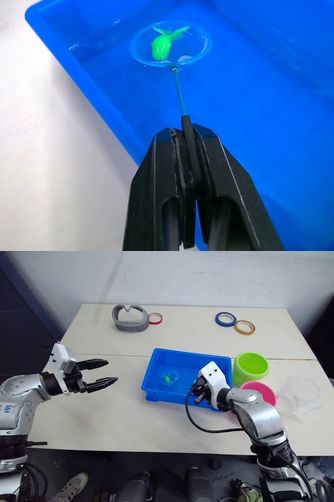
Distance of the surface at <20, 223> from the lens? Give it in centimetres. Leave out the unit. 16.1
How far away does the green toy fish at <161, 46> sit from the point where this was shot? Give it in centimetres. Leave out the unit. 17.5
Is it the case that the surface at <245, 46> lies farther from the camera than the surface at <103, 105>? Yes
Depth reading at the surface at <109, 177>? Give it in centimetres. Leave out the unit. 17.2
